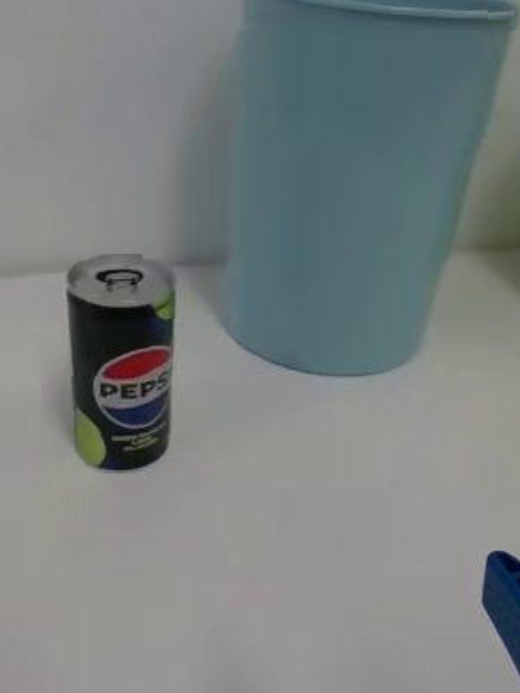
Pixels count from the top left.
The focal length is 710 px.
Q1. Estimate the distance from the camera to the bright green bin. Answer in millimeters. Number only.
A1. not in the image

Q2. Please tell me the depth of the spot at (80, 557) as seen from the camera. Answer in millimeters. Number only.
A2. 315

Q3. Give a pixel on the aluminum can, and its distance along the optical axis in millimeters.
A3. (121, 362), 335 mm

Q4. What is the distance between the camera and the light blue bin seen at (357, 180)? Answer in millimeters. Number only.
A4. 403

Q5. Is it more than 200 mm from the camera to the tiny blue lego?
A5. no tiny blue lego in view

